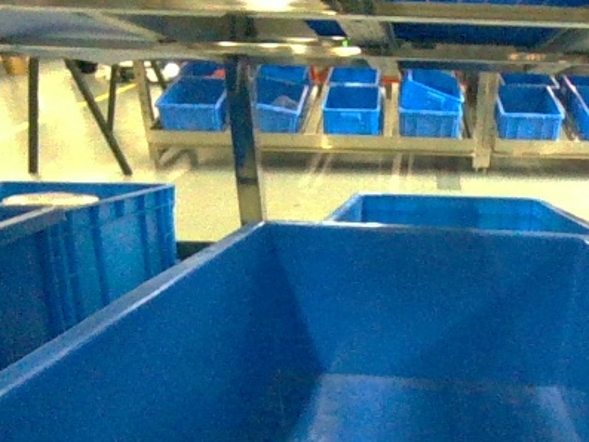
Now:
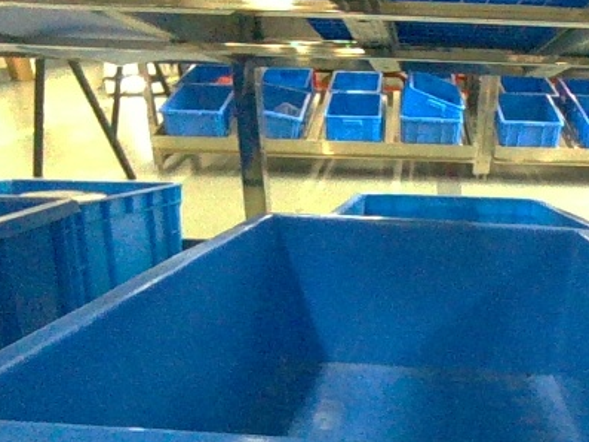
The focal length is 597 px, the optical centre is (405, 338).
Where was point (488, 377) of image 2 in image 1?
[490, 388]
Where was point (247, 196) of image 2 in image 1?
[241, 196]
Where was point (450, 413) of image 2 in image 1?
[451, 427]
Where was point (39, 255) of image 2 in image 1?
[24, 267]
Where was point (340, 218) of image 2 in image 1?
[336, 226]
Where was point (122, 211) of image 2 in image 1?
[112, 215]
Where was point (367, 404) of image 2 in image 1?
[365, 419]
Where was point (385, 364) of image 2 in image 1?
[383, 375]
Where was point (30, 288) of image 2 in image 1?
[15, 301]
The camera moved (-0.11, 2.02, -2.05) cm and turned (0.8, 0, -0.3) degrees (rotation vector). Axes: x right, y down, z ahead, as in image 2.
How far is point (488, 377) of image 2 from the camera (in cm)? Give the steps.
Match in image 1: (490, 388)
Lens distortion: small
With the camera's turn undone = (490, 388) rotated by (-0.8, 0, 0.3) degrees = (490, 397)
Disparity in y = 397 - 377 = 20 px
Pixels from centre = 397 - 338 = 59 px
Depth = (focal length * move down - pixels from centre * move ahead) / disparity = (597 * 2.02 - 59 * (-2.05)) / 20 = (1205.94 - (-120.95)) / 20 = 1326.89 / 20 = 66.3 cm
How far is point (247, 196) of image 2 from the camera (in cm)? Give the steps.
Match in image 1: (241, 196)
Lens distortion: small
With the camera's turn undone = (241, 196) rotated by (-0.8, 0, 0.3) degrees = (242, 204)
Disparity in y = 204 - 196 = 8 px, too small to triangulate
Estimated depth: about 101.5 cm
